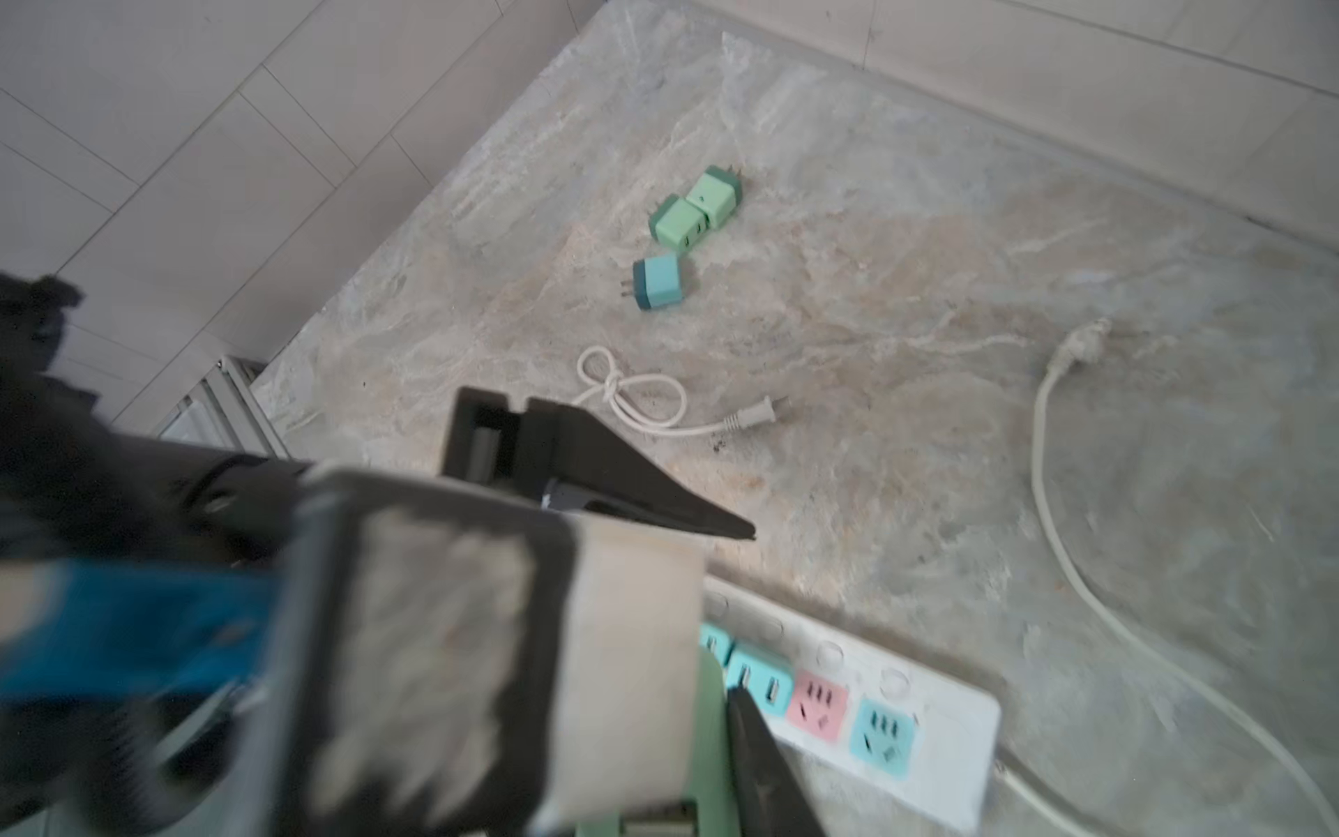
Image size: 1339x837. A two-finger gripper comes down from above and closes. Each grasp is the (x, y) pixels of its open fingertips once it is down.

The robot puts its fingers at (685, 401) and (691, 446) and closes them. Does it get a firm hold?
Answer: No

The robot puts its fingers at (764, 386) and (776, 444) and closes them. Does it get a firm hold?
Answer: Yes

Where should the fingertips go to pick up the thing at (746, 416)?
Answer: [[751, 394], [752, 442]]

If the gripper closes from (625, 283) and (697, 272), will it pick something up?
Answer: Yes

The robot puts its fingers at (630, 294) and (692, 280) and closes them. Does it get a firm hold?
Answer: Yes

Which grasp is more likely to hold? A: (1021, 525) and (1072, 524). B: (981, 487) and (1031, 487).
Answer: A

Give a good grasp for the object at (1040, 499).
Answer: [[1028, 548], [1081, 541]]

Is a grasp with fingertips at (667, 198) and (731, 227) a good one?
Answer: Yes

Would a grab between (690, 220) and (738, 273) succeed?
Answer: No

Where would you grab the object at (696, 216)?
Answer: [[684, 186], [726, 237]]

